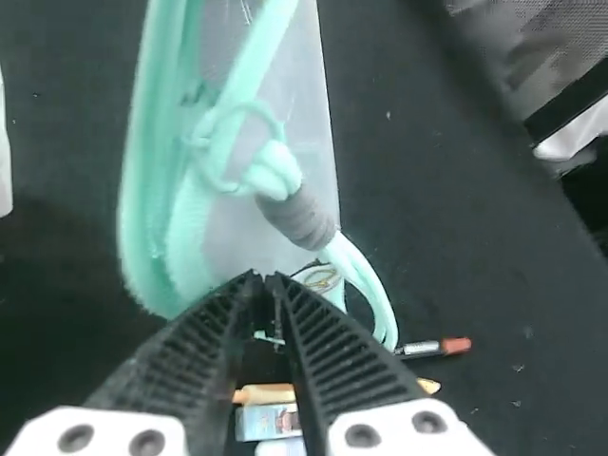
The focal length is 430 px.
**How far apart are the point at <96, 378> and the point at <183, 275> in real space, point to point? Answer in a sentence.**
The actual distance between the point at <96, 378> and the point at <183, 275> is close to 11.5 cm.

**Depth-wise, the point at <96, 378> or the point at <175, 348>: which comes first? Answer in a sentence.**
Measured from the camera, the closer of the point at <96, 378> and the point at <175, 348> is the point at <175, 348>.

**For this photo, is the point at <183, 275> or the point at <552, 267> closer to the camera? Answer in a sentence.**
Comparing the point at <183, 275> with the point at <552, 267>, the nearer to the camera is the point at <183, 275>.

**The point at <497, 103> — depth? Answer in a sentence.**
Along the camera's viewing axis, the point at <497, 103> is 49.8 cm out.

